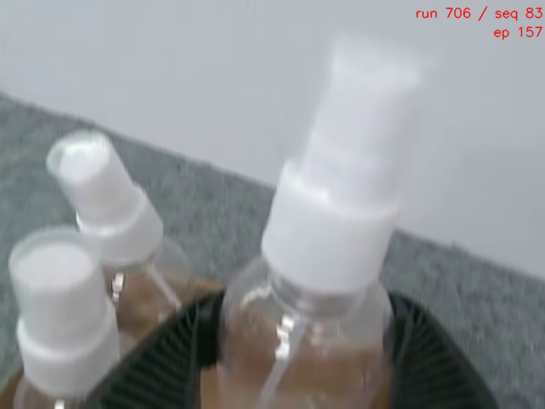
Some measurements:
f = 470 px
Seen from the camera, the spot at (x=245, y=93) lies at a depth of 34 cm.
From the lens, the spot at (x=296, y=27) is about 29 cm away.
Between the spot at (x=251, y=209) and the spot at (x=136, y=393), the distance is 27 cm.
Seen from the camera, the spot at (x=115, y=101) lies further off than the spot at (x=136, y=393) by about 30 cm.
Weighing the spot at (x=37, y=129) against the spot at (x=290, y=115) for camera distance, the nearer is the spot at (x=290, y=115).
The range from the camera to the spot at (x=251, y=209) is 36 cm.
